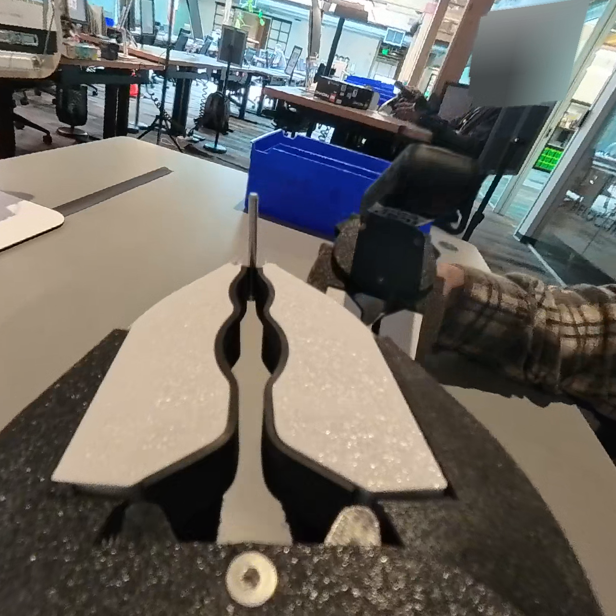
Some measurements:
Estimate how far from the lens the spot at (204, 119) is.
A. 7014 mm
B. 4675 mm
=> B
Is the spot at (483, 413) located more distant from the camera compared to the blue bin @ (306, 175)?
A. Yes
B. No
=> B
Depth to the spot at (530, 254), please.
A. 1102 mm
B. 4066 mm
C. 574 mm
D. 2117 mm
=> B
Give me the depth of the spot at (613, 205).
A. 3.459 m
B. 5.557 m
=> A
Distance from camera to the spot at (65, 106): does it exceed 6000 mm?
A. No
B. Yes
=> A
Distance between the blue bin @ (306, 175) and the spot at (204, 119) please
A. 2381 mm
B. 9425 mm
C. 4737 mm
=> C
